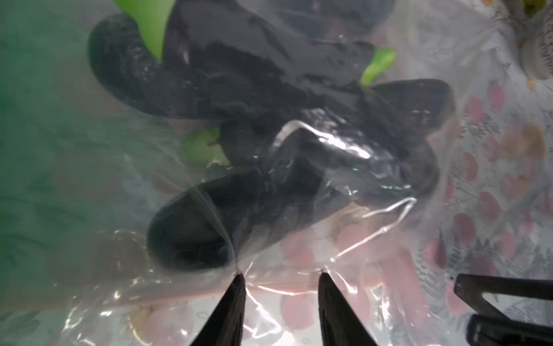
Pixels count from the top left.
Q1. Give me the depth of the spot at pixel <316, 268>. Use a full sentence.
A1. The picture puts the spot at pixel <316, 268> at a depth of 14.0 centimeters.

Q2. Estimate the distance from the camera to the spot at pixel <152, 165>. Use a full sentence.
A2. The spot at pixel <152, 165> is at a depth of 11.9 centimeters.

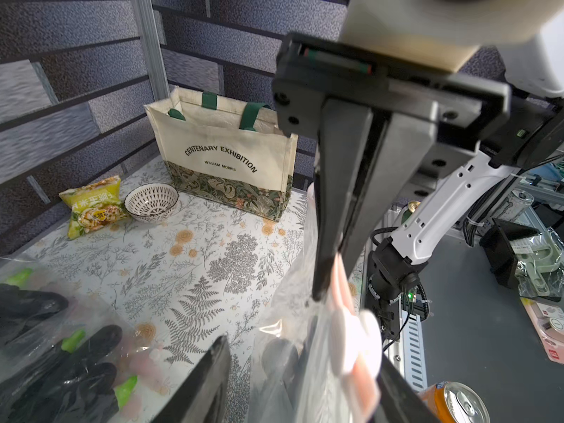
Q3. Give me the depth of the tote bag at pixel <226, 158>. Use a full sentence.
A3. The picture puts the tote bag at pixel <226, 158> at a depth of 57.6 centimeters.

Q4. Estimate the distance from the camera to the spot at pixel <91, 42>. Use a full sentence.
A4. The spot at pixel <91, 42> is at a depth of 57.0 centimeters.

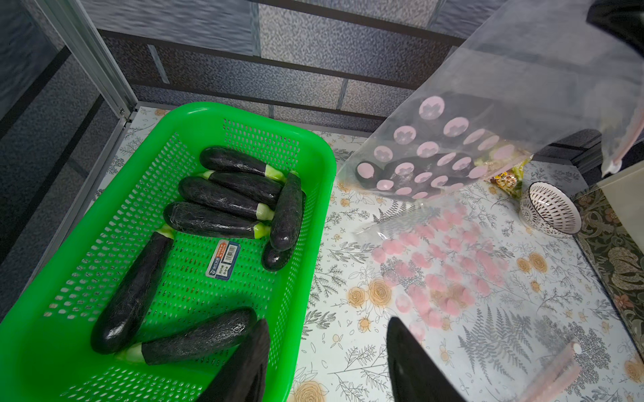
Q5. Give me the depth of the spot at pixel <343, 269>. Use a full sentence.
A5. The picture puts the spot at pixel <343, 269> at a depth of 37.8 centimeters.

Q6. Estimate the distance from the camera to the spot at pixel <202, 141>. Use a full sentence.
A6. The spot at pixel <202, 141> is at a depth of 37.1 centimeters.

